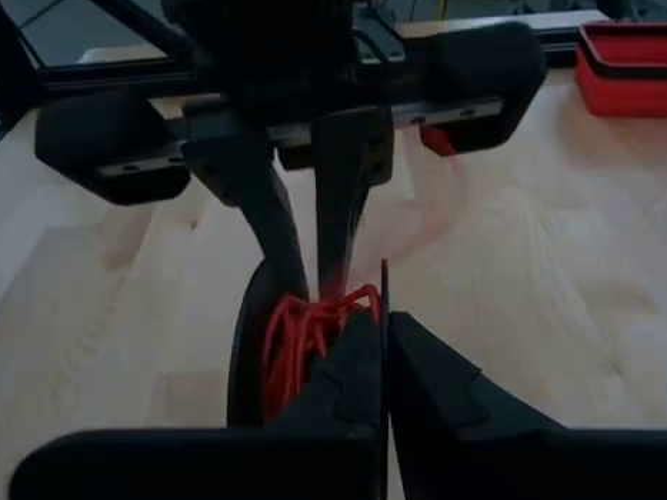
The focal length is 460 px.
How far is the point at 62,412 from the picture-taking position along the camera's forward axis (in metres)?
0.250

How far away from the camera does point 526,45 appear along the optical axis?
0.517 feet

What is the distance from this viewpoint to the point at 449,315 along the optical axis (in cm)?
28.0

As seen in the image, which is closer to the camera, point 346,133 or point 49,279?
point 346,133

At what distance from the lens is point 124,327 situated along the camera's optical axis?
29.0 centimetres

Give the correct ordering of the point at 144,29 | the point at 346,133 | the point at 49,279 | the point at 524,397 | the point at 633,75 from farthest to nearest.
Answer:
the point at 144,29 → the point at 633,75 → the point at 49,279 → the point at 524,397 → the point at 346,133

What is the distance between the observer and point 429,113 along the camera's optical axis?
17.8 cm

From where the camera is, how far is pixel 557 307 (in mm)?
278

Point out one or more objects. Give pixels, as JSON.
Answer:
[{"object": "red winding", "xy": [304, 316]}]

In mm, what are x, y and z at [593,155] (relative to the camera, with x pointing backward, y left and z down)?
(-393, -223, -82)

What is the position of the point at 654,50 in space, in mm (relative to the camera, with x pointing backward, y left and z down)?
(-464, -327, -203)

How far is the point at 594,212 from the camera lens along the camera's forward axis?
13.36 inches

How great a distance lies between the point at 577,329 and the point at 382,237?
0.139 metres

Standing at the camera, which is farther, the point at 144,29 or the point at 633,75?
the point at 144,29

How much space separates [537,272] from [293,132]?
7.91 inches

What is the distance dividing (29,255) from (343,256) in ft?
0.973

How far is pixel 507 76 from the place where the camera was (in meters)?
0.158

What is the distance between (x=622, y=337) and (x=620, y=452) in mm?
270
